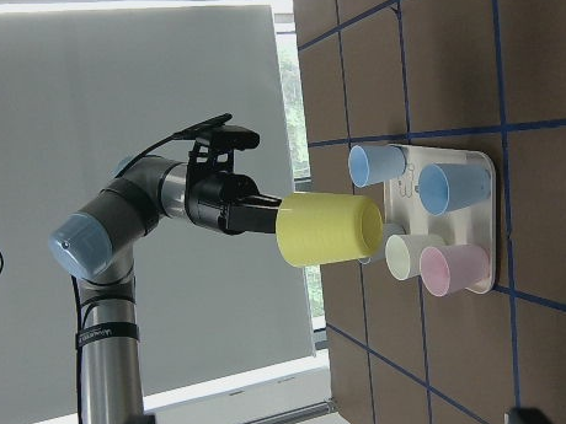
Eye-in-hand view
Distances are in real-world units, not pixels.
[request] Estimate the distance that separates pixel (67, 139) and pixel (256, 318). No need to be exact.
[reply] 4 feet
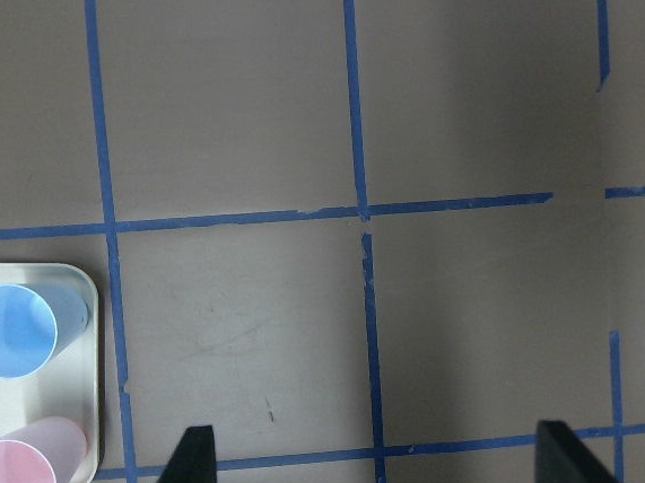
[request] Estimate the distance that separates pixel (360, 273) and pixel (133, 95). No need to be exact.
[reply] 1 foot
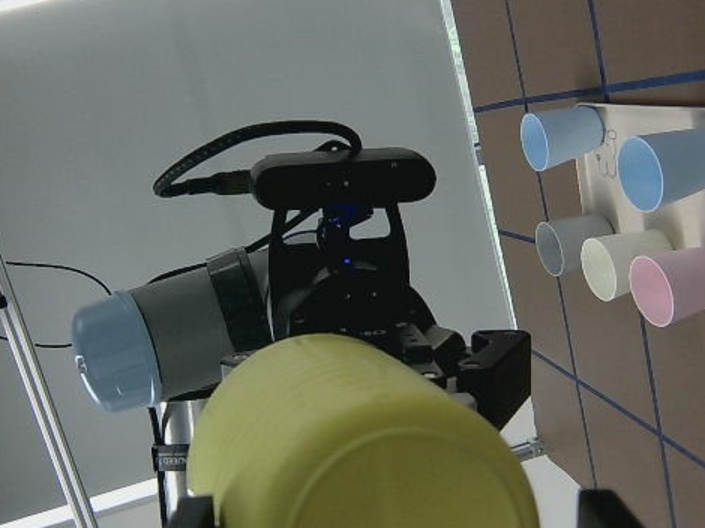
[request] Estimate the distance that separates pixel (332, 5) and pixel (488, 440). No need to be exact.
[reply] 8 feet
